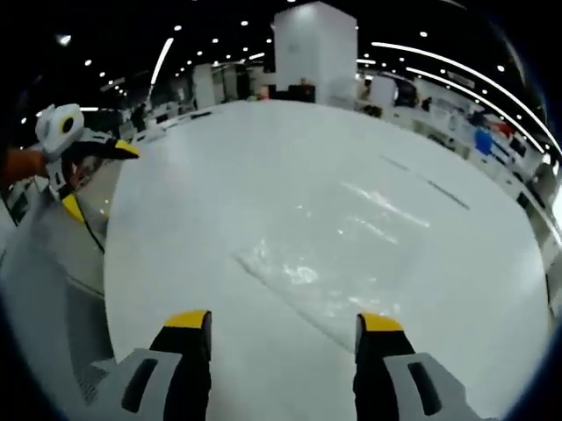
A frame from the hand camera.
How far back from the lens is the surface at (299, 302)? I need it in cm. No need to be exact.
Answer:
The depth is 15 cm.
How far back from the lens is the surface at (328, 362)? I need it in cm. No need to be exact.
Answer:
The depth is 11 cm.
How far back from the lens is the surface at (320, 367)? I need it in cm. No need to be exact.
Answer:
The depth is 11 cm.
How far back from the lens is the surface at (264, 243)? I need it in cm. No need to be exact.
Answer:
The depth is 20 cm.
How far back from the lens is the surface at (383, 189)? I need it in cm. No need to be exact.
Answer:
The depth is 28 cm.
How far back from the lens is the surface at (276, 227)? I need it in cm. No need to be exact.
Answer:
The depth is 22 cm.
